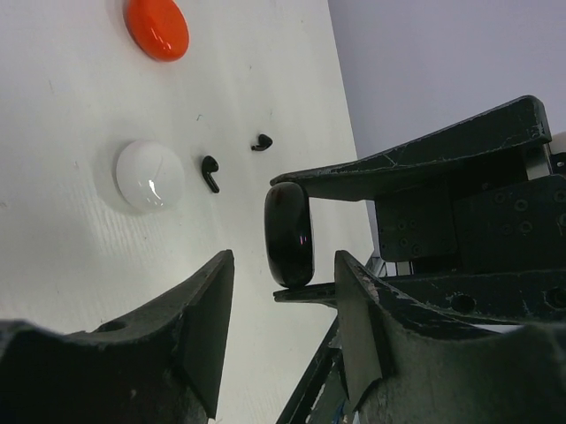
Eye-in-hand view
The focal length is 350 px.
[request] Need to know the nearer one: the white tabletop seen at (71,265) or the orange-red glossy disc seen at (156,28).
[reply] The white tabletop.
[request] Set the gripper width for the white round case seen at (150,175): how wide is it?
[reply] 4.5 cm.
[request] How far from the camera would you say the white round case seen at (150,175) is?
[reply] 21.6 cm.
